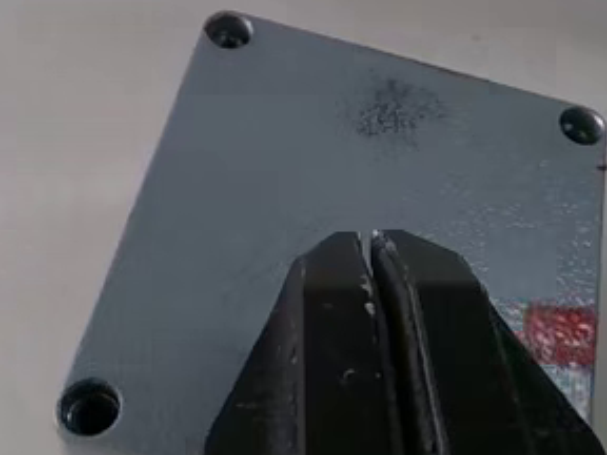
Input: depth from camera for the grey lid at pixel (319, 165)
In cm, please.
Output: Maybe 12.9cm.
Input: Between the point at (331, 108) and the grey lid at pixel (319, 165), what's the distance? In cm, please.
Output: It's about 1.2cm.
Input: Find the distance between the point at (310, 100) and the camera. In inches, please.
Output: Maybe 5.3in.
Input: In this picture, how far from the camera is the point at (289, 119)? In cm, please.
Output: Estimated at 13.3cm.
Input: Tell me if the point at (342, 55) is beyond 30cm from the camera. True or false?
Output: false
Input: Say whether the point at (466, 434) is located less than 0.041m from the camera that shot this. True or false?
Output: false
